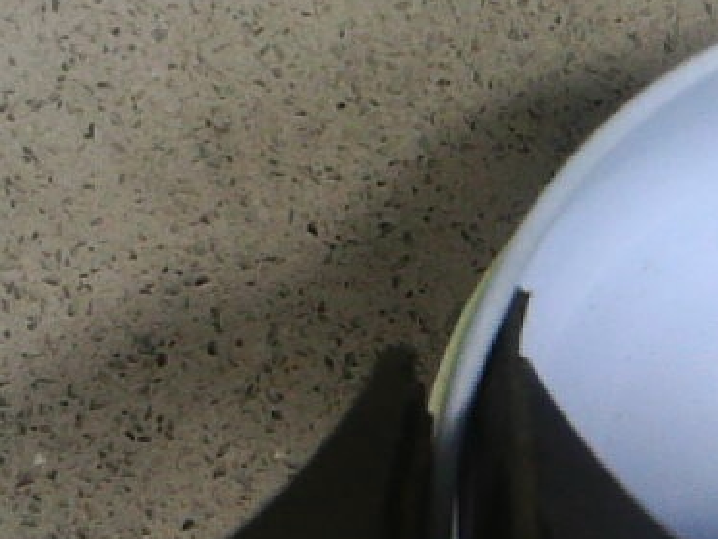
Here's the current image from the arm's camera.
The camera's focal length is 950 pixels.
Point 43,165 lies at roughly 0.213 m from the camera.
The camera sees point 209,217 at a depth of 0.212 m.
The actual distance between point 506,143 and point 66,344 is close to 0.104 m.
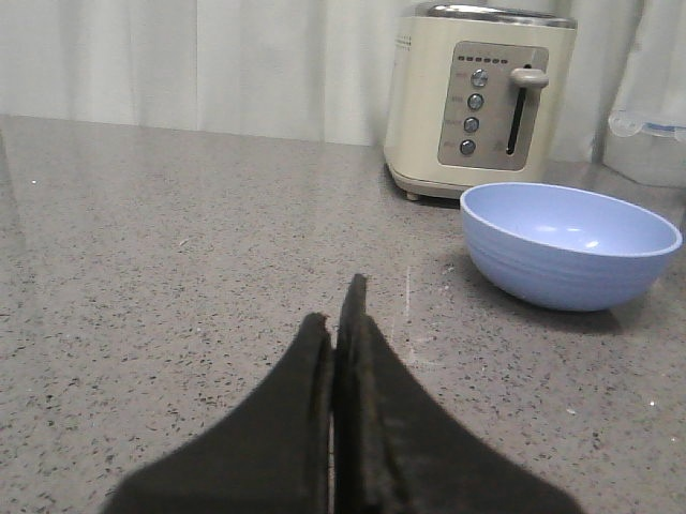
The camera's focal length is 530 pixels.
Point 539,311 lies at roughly 0.339 m from the camera.
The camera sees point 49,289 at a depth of 0.317 m.
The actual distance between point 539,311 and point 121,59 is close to 0.632 m.
